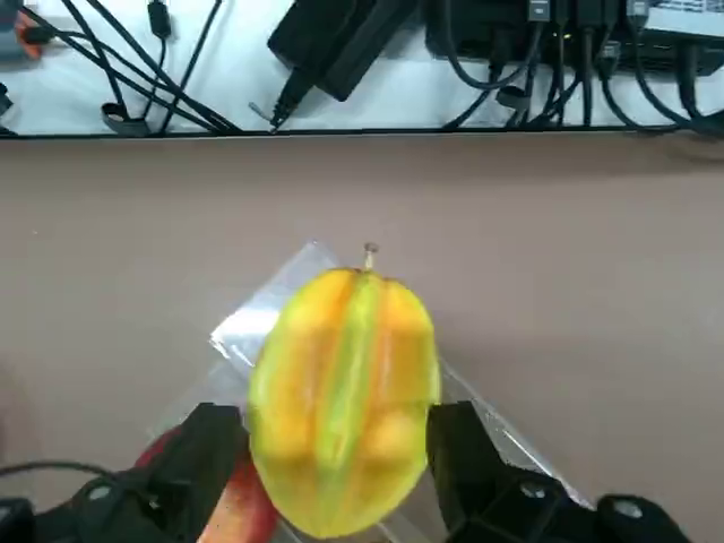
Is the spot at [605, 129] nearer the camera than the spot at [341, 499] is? no
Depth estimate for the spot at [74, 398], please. 0.359 meters
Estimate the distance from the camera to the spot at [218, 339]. 0.219 meters
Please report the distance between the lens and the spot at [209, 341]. 0.362 meters
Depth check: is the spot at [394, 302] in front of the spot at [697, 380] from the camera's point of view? yes
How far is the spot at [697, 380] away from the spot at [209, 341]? 0.400 meters
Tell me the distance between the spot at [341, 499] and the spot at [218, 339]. 0.106 meters
